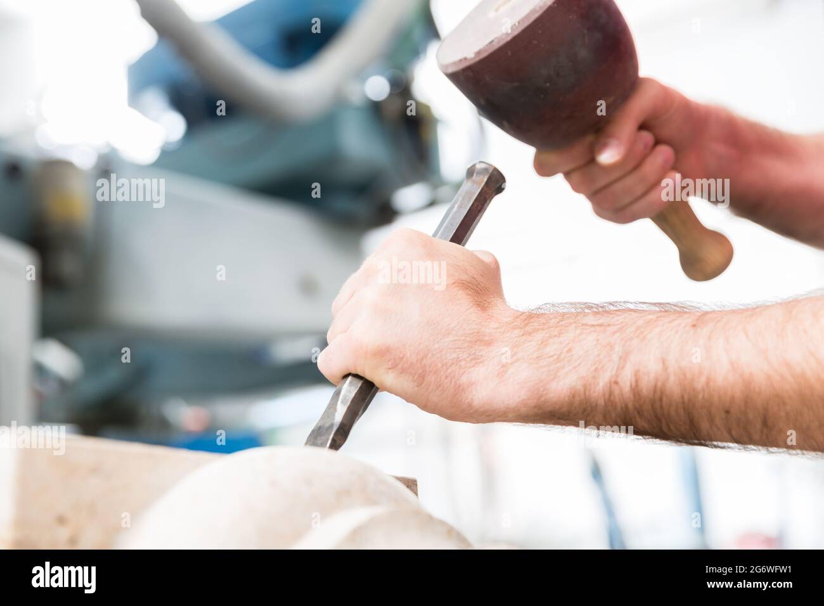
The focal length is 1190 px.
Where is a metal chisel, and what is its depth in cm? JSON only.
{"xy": [449, 232], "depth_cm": 72.5}
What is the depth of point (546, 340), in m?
0.642
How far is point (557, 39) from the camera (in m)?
0.723
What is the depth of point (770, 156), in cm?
94.7
